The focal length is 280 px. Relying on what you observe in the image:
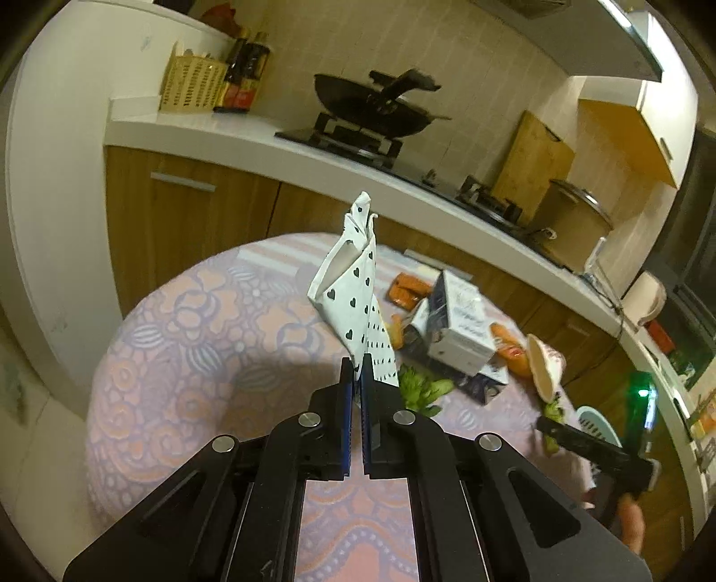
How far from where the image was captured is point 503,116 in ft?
2.47

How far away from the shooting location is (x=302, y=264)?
0.32m

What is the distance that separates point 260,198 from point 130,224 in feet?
1.01

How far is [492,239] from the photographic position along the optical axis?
1.422 feet

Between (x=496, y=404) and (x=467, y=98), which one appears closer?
(x=496, y=404)

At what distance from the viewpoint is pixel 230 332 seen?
0.21 metres

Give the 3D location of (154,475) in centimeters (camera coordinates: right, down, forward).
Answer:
(-12.1, 10.6, 10.3)

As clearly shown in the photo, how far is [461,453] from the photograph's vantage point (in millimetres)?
67

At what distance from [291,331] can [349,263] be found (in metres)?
0.15

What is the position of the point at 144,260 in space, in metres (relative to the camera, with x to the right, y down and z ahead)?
(-0.457, -0.078, 0.455)

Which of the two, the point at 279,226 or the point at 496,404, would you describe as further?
the point at 279,226

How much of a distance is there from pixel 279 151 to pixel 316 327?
0.27 m

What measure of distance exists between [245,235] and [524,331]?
653 mm

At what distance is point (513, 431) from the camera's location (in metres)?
0.25

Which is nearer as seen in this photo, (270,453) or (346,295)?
(270,453)

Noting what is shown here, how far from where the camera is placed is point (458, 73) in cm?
67.6

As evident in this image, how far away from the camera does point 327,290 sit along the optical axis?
100 mm
